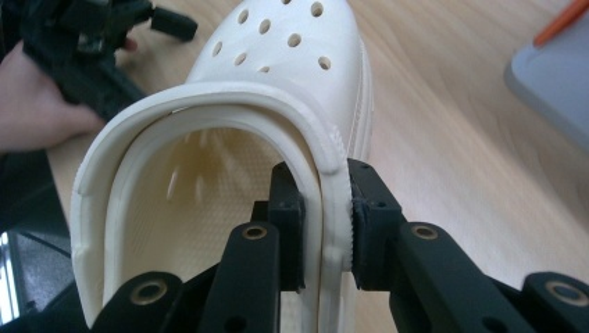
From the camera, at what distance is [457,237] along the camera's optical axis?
203mm

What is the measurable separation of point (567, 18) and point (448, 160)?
0.402ft

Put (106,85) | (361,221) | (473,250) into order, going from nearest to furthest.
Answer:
1. (361,221)
2. (473,250)
3. (106,85)

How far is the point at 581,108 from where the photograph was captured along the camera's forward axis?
0.210 metres

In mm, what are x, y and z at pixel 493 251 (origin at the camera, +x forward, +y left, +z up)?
(196, -131, -56)

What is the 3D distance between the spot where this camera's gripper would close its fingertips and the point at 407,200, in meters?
0.129

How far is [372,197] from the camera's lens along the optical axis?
0.080 meters

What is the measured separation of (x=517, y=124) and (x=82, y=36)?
12.93 inches

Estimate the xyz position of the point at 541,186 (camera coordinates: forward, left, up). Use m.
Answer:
(0.204, -0.168, -0.014)

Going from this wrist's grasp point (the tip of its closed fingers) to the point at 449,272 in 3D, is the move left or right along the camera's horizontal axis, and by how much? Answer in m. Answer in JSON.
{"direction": "right", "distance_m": 0.021}

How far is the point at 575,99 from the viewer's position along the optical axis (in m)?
0.212

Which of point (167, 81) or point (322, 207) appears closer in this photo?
point (322, 207)

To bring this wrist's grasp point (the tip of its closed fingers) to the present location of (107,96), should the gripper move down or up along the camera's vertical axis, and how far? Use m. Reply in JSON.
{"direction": "up", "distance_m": 0.059}

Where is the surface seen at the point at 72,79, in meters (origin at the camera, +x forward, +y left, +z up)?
(0.217, 0.160, 0.063)

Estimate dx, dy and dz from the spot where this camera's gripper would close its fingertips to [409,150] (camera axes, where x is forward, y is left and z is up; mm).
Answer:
(117, -79, 18)

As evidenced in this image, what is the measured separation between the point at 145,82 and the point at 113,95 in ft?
0.276

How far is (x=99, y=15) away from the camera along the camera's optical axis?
0.220 meters

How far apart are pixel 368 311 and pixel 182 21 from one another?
0.981 feet

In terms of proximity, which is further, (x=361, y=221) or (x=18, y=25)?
(x=18, y=25)

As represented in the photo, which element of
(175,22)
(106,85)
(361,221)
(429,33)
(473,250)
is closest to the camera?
(361,221)

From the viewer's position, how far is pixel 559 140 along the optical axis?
0.694ft

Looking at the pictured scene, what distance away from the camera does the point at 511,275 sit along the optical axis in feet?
0.623

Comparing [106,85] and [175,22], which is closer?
[106,85]

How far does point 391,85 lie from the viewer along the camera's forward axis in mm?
251

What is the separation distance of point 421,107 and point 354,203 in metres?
0.187

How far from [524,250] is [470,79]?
132 millimetres

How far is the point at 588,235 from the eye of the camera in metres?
0.190
